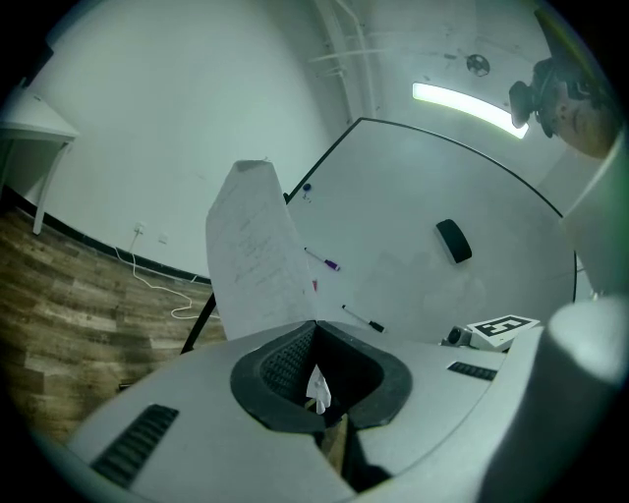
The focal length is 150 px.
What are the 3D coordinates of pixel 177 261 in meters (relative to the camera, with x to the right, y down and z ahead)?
(-1.505, 0.124, 1.274)

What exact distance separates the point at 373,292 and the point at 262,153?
1.756m

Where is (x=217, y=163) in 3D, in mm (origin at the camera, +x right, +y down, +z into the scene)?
(-928, -829, 1143)

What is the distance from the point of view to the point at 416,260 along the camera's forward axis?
326 mm

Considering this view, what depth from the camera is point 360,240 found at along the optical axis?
39.0 centimetres

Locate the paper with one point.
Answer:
(256,251)

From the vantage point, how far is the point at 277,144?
1481mm

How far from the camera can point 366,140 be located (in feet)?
1.690

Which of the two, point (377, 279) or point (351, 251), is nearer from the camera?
point (377, 279)

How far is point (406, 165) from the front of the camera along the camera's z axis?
0.419m

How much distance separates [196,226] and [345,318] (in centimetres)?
167.4

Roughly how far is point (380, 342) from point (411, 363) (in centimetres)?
2.4

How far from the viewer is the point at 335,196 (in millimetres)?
464

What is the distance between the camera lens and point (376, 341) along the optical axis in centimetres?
7.2

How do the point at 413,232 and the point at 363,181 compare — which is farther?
the point at 363,181

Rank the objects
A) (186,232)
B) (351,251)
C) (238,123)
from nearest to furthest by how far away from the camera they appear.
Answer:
(351,251), (238,123), (186,232)

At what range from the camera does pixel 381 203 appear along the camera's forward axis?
404mm

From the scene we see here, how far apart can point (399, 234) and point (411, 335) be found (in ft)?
0.825
